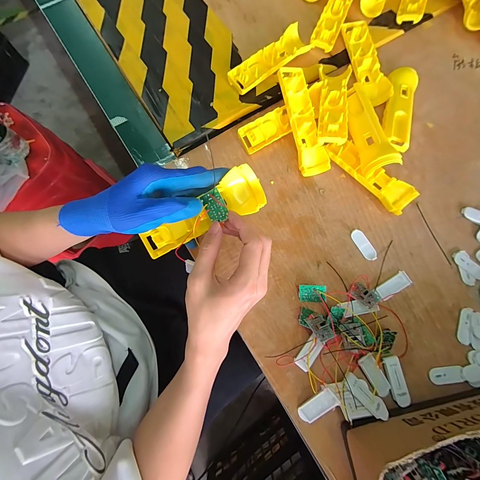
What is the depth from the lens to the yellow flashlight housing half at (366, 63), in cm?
41.9
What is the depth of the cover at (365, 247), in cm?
35.7
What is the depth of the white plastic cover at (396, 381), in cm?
31.2
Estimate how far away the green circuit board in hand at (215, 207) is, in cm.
26.3
